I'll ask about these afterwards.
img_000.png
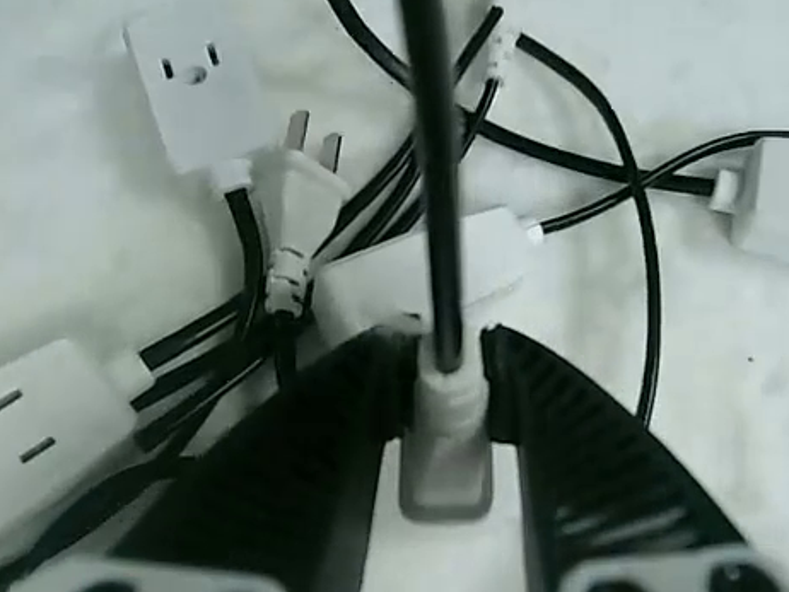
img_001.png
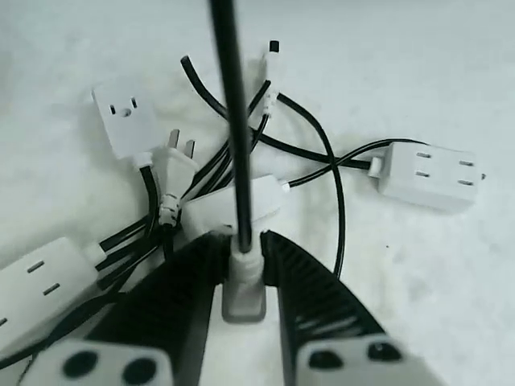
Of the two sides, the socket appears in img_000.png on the left.
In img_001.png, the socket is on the left.
